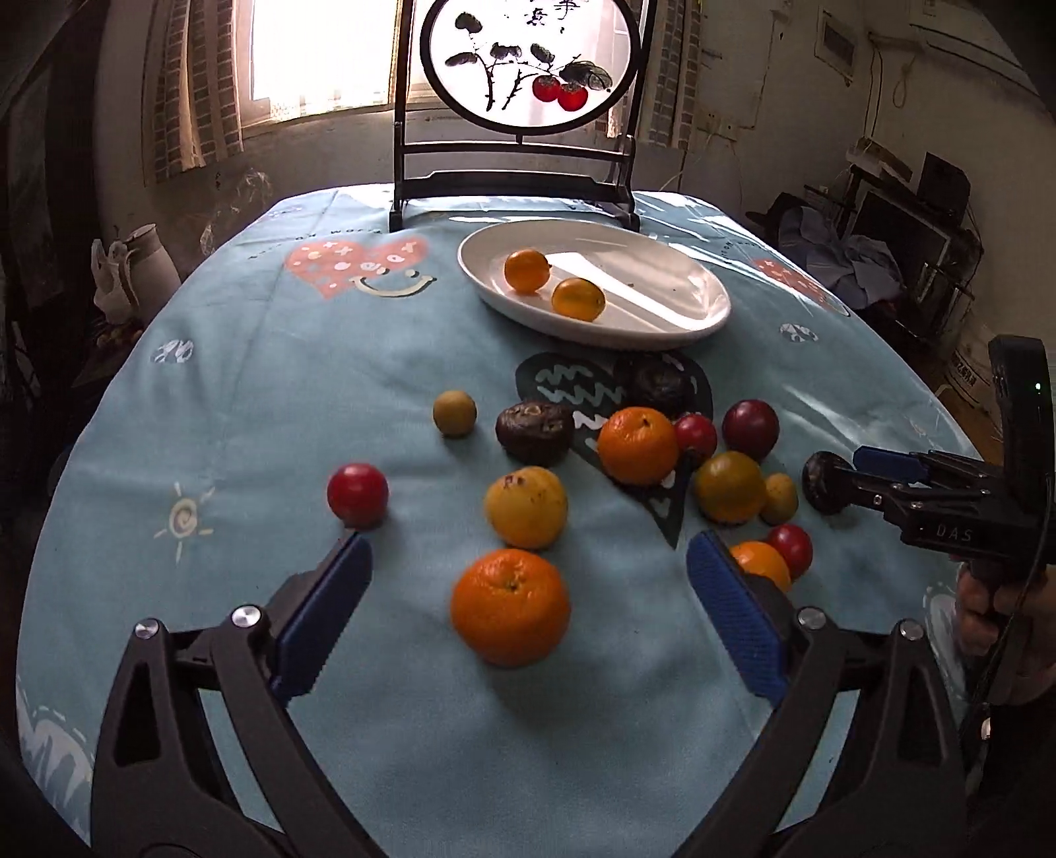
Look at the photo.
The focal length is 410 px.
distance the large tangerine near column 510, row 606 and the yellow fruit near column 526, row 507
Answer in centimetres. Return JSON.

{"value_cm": 5}

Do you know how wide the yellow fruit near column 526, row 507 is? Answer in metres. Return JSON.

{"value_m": 0.04}

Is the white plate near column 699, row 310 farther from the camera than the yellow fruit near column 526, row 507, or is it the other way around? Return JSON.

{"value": "white plate"}

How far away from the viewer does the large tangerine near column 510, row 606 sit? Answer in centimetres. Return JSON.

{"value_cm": 13}

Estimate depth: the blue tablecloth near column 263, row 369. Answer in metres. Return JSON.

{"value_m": 0.25}

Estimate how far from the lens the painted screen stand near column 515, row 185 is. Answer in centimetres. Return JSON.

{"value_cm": 54}

